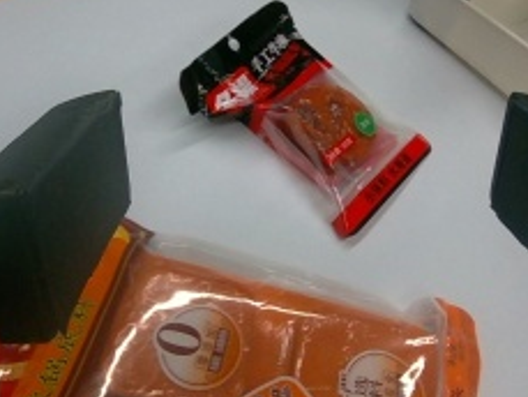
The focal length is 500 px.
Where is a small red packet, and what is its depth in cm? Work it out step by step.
Location: (261, 81)
Opposite edges: (219, 41), (385, 199)
Apparent size = sqrt((385 - 219)^2 + (199 - 41)^2) = 229 px
True size ≈ 14.4 cm
Distance = focal length * true size / apparent size = 500 * 14.4 / 229 = 31.4 cm
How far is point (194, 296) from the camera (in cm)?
22.5
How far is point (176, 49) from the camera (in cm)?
36.6
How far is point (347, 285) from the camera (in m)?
0.263
